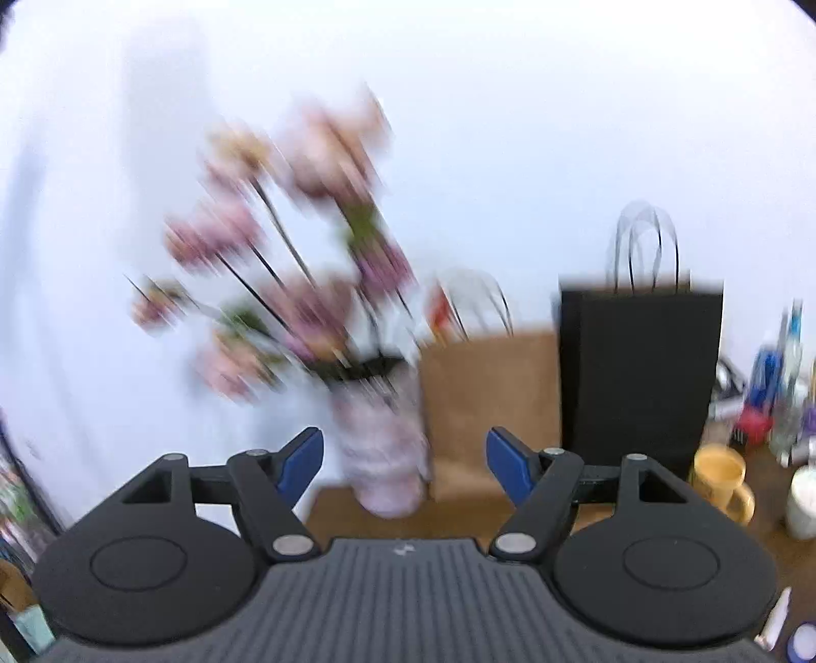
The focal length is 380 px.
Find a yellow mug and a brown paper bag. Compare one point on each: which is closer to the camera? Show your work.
Yellow mug: at (718, 473), depth ≈ 39.5 cm
Brown paper bag: at (480, 385), depth ≈ 54.7 cm
Depths: 39.5 < 54.7
Answer: yellow mug
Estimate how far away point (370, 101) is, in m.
0.47
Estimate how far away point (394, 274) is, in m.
0.38
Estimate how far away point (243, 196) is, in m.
0.32
